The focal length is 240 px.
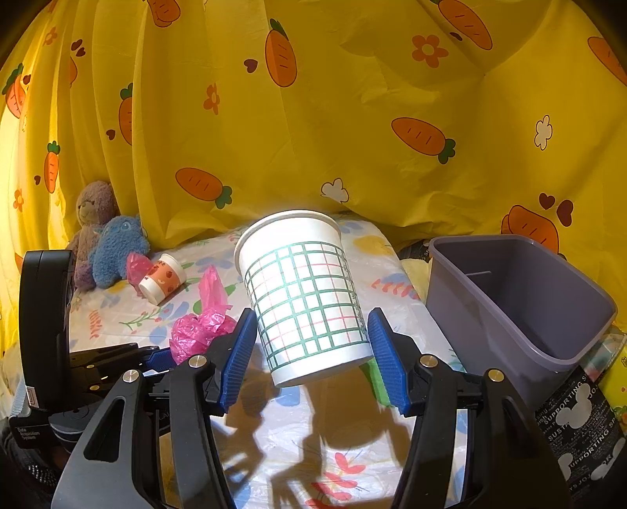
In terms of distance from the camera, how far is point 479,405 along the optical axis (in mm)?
56

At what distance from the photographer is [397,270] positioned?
36.9 cm

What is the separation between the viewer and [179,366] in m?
0.07

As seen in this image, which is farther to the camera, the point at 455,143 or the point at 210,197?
the point at 210,197

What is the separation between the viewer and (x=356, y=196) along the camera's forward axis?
51.1cm

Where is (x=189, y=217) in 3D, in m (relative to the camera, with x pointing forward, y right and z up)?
(0.579, -0.322, 0.104)

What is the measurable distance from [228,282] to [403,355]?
1.272 feet

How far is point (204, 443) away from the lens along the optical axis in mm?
43

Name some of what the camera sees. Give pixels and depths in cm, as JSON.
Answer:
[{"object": "grey bin", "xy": [509, 305], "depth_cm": 31.9}, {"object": "checked paper cup", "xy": [306, 294], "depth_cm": 10.5}]

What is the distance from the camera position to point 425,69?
0.37 meters

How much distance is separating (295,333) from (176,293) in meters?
0.40

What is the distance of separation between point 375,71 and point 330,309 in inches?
22.11

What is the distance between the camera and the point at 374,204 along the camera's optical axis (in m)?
0.53

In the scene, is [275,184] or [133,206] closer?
[275,184]

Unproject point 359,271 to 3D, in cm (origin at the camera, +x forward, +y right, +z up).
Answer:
(38.1, 7.6, -2.3)

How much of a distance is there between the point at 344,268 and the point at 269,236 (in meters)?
0.04

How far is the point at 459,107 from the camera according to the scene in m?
0.41
